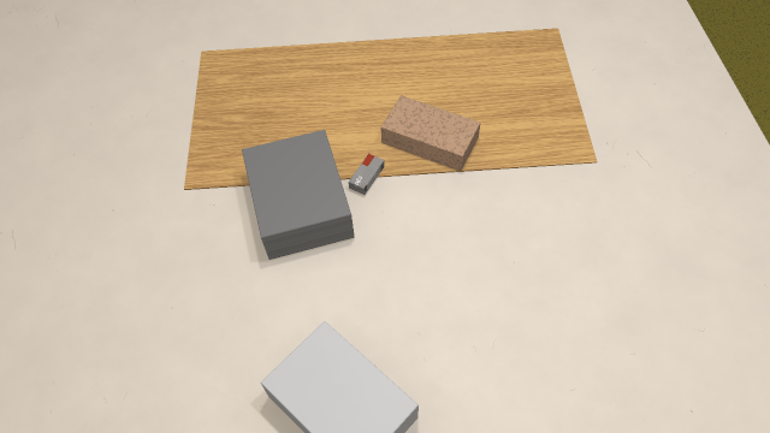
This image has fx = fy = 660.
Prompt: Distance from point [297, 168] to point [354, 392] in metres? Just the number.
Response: 0.278

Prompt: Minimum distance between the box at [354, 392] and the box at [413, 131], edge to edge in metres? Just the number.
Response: 0.268

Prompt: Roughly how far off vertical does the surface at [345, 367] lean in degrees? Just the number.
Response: 90

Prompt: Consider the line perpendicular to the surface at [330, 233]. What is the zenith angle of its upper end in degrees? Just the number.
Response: 90

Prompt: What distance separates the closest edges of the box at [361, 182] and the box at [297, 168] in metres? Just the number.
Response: 0.012

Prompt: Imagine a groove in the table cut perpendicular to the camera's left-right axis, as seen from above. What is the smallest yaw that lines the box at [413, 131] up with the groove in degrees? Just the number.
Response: 62

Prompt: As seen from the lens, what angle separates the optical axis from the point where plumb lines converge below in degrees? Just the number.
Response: 32

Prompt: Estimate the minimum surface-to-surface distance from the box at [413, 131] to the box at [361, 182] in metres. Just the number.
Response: 0.032

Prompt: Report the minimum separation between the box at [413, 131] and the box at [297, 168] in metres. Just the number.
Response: 0.071

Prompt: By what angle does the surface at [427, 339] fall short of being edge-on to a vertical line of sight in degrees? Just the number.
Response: 90

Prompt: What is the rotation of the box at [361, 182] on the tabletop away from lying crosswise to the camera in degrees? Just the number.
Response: 61

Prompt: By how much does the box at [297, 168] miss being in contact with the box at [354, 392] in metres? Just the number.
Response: 0.114

